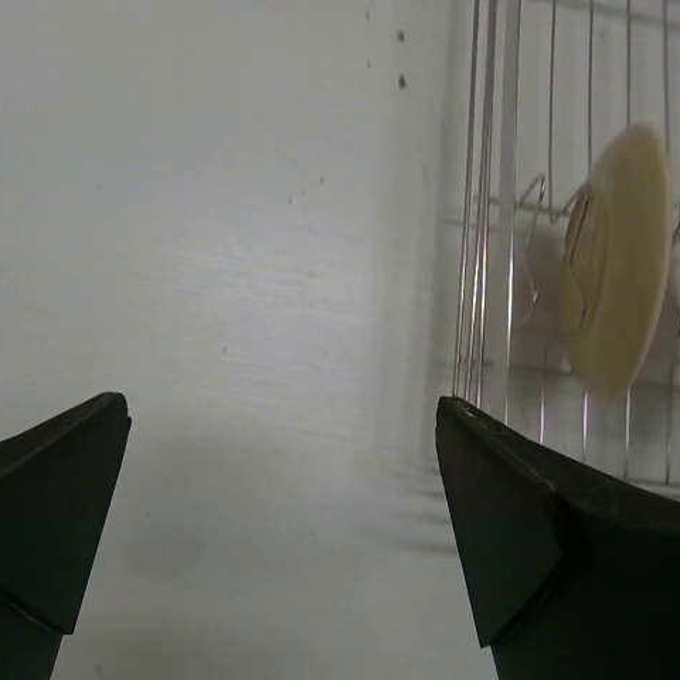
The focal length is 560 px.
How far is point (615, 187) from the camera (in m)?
0.271
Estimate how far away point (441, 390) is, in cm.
36.5
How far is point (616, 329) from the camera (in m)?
0.282
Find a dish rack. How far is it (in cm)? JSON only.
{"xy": [565, 71], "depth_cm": 41.6}
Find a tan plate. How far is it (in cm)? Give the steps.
Position in the image: (615, 262)
Edges: (599, 396), (633, 126)
Span in pixels = sqrt((633 - 599)^2 + (396 - 126)^2) = 272 px
True span: about 14.1 cm
Distance from the camera = focal length * true span / span in pixels = 560 * 14.1 / 272 = 29.0 cm
